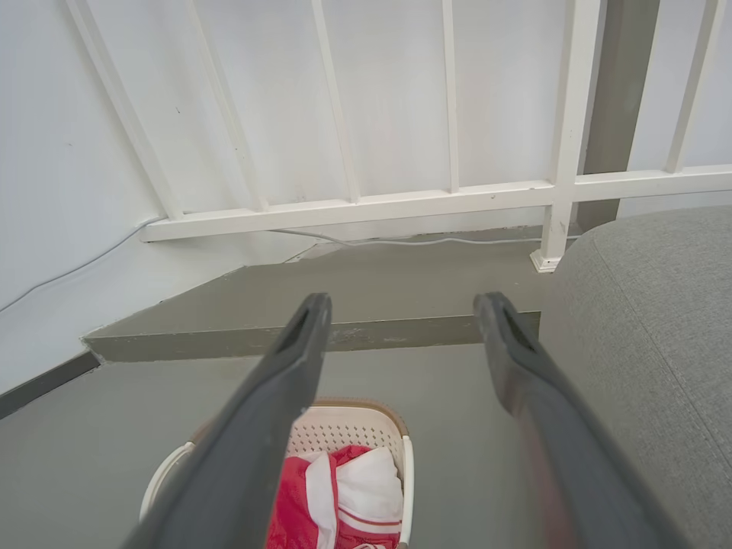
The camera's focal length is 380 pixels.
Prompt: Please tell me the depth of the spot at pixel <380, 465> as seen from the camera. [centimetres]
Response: 49.9 cm

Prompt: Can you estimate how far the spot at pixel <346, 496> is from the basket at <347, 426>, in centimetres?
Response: 8.2 cm

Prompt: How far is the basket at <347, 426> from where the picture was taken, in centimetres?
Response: 50.8 cm

